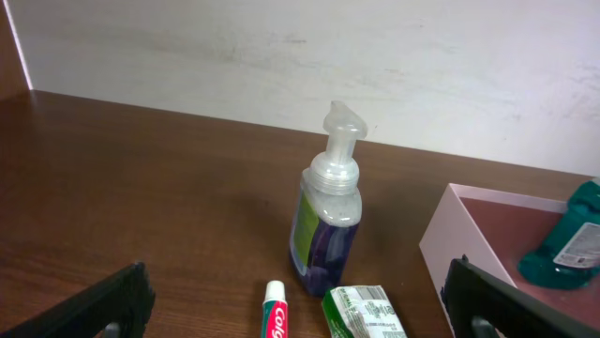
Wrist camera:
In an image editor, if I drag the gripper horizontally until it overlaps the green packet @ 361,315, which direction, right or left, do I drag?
Right
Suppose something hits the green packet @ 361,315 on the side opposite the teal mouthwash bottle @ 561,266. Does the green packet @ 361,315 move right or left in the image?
Right
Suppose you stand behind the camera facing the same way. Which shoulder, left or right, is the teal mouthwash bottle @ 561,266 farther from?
Left
